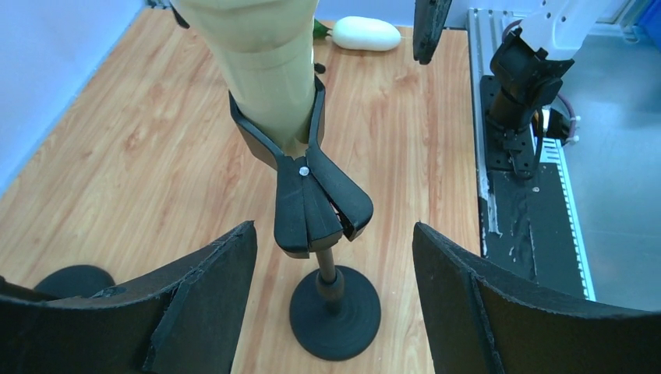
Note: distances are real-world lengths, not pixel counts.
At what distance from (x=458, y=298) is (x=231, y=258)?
7.1 centimetres

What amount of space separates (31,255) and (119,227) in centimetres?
11.6

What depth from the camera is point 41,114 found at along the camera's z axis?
0.572 meters

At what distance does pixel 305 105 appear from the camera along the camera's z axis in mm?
143

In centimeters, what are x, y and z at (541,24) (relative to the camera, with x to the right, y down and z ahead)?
(24.3, -19.7, 39.6)

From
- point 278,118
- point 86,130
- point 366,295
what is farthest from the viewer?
point 86,130

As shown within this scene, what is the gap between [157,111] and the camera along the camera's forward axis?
582 millimetres

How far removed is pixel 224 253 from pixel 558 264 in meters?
0.456

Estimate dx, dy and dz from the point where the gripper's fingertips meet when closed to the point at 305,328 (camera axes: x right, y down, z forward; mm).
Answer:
(-34, 141, 235)

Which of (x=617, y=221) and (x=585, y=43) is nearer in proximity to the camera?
(x=617, y=221)

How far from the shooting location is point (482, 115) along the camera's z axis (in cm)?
55.4

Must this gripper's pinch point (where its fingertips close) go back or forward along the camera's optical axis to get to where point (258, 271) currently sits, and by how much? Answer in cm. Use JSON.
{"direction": "forward", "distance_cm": 28.5}

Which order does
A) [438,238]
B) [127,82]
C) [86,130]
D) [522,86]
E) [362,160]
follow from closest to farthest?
[438,238], [522,86], [362,160], [86,130], [127,82]

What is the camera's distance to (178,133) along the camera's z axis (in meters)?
0.556

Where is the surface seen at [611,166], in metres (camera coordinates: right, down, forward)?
(0.410, -0.035, 0.497)

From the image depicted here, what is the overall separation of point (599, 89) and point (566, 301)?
683 mm

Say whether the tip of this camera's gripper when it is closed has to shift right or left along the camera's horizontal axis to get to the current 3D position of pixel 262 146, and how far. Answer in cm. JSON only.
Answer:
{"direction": "left", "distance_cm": 3.1}

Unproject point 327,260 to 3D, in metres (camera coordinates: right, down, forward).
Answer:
(-0.006, 0.051, 0.242)

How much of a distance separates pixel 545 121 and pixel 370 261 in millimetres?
371

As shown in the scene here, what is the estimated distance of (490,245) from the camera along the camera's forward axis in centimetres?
44.3

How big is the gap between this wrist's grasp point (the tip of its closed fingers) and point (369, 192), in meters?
0.344

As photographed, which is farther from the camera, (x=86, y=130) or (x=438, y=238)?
(x=86, y=130)

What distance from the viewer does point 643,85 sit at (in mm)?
580

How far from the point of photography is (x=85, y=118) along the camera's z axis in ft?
1.901

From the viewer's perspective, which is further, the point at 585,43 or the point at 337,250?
the point at 585,43

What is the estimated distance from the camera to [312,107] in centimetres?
15.0

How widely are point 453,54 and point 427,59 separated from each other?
1.898 feet
